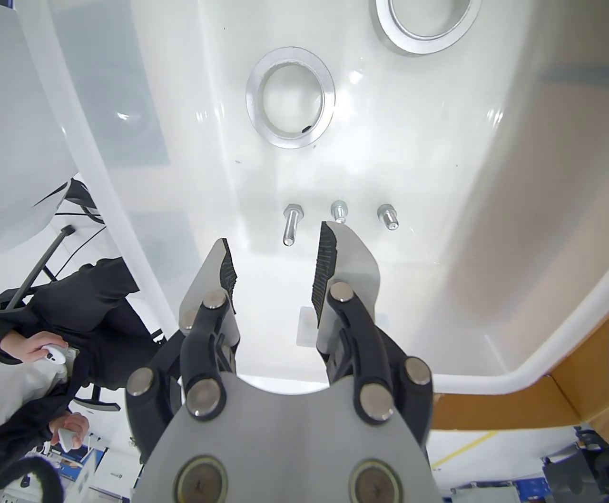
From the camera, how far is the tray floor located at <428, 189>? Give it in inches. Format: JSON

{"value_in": 6.1}

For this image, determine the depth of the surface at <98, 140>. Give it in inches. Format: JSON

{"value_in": 2.7}

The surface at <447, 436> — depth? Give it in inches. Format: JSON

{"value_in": 91.1}

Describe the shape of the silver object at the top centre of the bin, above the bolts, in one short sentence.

It is a circular ring with a large round hole in the middle.

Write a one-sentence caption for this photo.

A two-fingered gripper reaches into a white bin holding a few small metal parts, with a person in dark clothing off to one side.

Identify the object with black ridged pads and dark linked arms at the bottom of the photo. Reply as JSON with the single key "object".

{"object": "robot gripper"}

